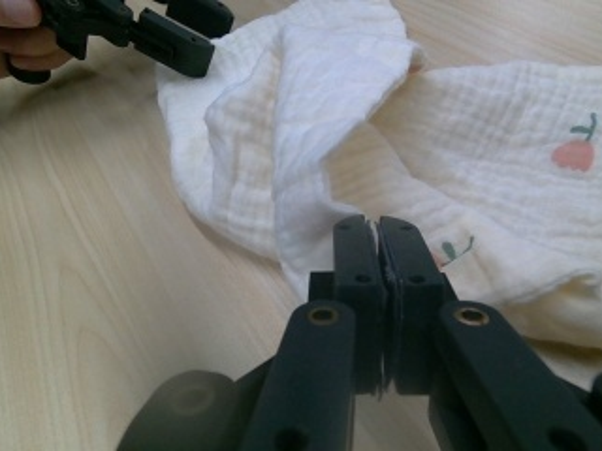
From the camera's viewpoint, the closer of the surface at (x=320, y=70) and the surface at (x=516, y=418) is the surface at (x=516, y=418).
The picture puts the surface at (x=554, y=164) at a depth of 151 mm.
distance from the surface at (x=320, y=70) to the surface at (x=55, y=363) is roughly 161 mm
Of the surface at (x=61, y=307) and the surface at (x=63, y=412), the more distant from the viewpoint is the surface at (x=61, y=307).
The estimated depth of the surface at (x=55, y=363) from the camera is 177 mm.
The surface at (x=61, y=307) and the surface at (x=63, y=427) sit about 55 mm from each other.
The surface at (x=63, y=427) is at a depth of 160 mm.
